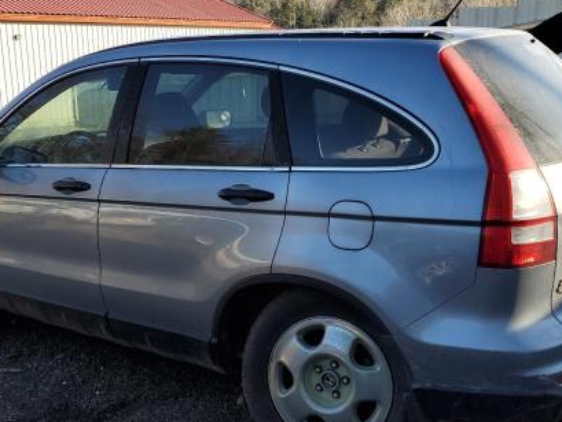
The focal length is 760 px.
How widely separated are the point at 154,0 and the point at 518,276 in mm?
25491

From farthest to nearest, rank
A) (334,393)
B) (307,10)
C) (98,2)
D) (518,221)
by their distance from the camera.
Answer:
(307,10)
(98,2)
(334,393)
(518,221)

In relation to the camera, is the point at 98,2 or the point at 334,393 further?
the point at 98,2

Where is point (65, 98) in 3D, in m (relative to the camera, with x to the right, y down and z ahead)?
(-1.16, -0.61, 4.12)

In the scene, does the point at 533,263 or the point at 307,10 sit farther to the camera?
the point at 307,10

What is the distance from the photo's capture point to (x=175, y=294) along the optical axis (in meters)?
3.44

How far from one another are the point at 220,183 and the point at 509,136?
1.19 meters

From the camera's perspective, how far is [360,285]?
9.16 feet

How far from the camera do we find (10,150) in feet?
13.9

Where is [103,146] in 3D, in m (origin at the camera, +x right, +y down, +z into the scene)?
(-0.87, -0.32, 3.77)

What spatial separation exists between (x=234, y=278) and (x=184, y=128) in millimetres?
778

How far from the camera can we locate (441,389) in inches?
107

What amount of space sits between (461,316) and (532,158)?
61cm

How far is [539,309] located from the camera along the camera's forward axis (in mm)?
2638

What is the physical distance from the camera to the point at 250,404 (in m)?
3.28

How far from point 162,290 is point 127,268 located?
24cm

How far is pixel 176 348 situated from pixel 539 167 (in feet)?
5.93

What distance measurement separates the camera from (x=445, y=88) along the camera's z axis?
2.78 m

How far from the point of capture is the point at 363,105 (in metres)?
2.95

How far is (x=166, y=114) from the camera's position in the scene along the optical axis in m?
3.60

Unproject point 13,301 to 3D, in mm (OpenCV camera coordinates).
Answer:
(-1520, 514, 4291)

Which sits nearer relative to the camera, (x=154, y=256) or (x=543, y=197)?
(x=543, y=197)

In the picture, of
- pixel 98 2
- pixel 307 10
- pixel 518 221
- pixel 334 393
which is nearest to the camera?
pixel 518 221
